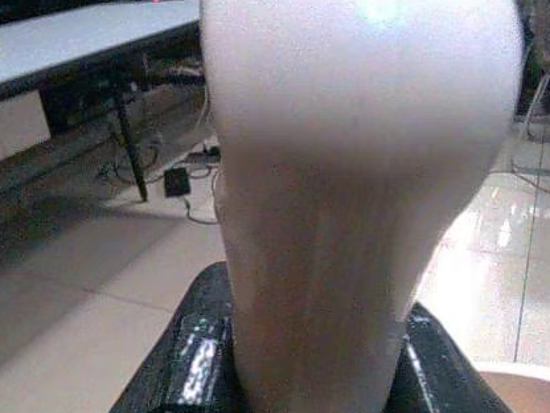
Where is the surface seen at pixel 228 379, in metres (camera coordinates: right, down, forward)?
(-0.006, 0.020, 0.062)

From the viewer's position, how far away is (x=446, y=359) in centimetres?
6.5

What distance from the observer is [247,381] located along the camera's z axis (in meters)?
0.06

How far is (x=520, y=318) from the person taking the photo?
1.08 metres

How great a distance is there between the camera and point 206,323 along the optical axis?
67 millimetres

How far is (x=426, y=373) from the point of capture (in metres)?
0.06

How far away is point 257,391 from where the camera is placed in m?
0.06

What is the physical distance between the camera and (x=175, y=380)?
60mm

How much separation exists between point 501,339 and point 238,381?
1087 millimetres

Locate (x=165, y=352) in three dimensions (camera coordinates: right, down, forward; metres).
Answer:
(-0.013, 0.018, 0.065)

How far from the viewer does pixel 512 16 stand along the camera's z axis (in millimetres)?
63

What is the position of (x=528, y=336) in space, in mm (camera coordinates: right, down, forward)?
(483, 250, 1036)

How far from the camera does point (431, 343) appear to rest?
0.07 metres
